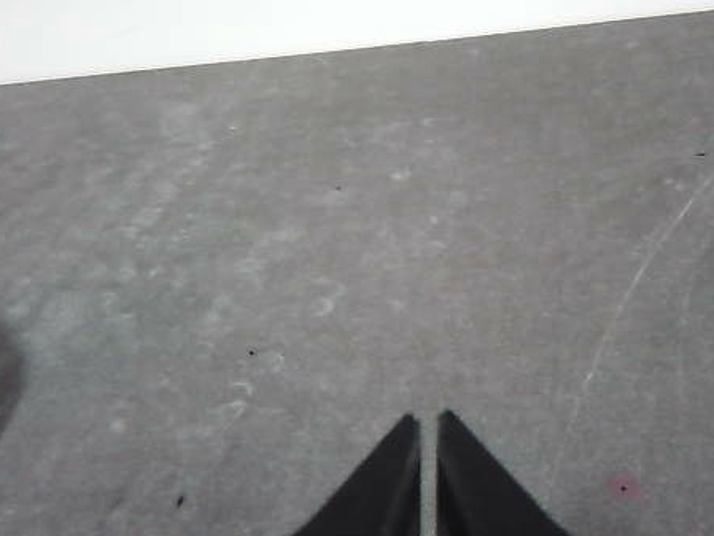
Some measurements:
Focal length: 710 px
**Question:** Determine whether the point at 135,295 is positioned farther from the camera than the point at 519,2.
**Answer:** no

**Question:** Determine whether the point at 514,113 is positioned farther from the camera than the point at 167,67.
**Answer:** no

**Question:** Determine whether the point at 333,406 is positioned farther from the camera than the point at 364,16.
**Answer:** no

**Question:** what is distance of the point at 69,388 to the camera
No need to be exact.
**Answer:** 33 cm

